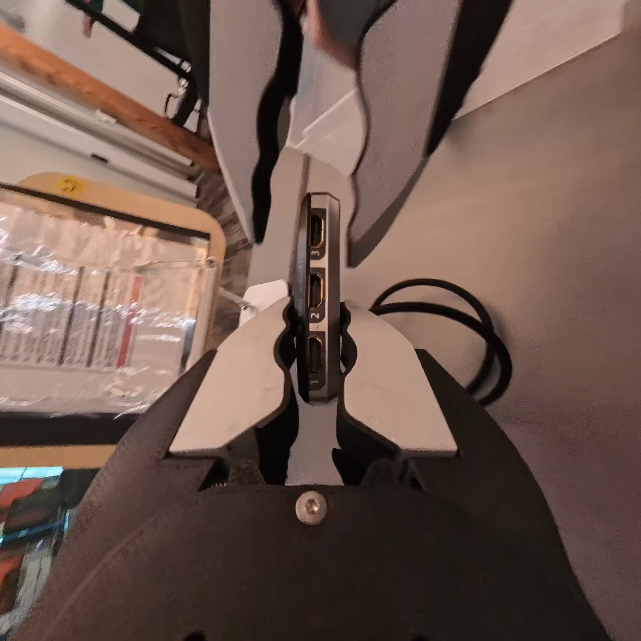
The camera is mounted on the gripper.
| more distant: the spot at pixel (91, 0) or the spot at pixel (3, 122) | spot at pixel (3, 122) |
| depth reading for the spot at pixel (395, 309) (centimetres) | 28 |
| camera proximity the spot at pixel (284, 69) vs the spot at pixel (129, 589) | spot at pixel (129, 589) |
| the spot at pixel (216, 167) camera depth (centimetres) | 272 |
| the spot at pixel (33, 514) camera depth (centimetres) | 296 |
